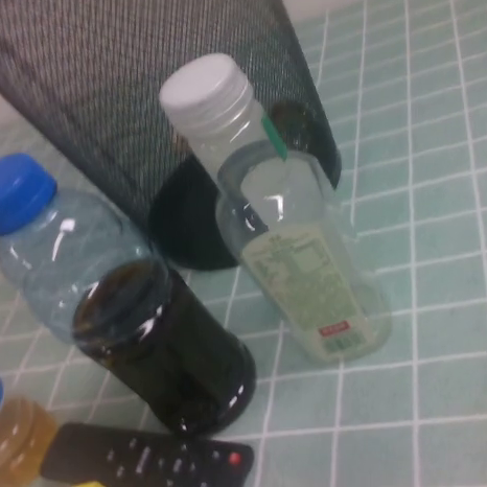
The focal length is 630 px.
the small bottle at (282, 225) width across ... 6.3cm
the small bottle at (282, 225) distance to camera ... 31.4cm
